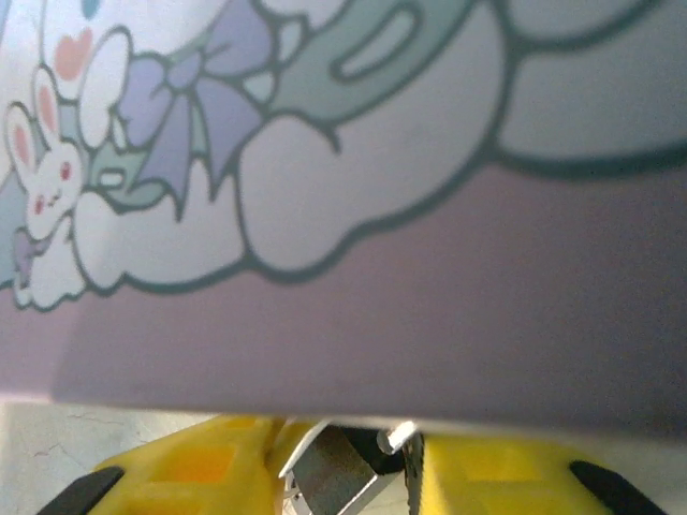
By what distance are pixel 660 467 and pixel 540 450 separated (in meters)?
0.03

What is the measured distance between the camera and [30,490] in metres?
0.21

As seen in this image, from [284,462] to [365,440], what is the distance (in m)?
0.02

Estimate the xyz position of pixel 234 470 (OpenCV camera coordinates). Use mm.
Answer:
(-16, 32, 64)

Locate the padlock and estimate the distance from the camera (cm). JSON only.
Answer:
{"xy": [331, 474], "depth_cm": 9.1}

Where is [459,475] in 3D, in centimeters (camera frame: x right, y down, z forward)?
(1.8, 3.2, 6.1)

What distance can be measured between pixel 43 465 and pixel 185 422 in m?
0.12

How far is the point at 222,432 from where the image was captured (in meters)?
0.07

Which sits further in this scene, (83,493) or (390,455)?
(390,455)

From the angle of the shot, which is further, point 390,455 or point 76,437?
point 76,437

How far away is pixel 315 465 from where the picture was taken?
0.09 metres

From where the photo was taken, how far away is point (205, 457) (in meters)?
0.07

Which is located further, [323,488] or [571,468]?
[323,488]

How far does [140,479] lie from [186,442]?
11mm

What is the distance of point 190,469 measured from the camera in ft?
0.23

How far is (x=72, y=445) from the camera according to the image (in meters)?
0.19

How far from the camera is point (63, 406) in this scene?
0.20 m

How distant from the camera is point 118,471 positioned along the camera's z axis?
62 mm
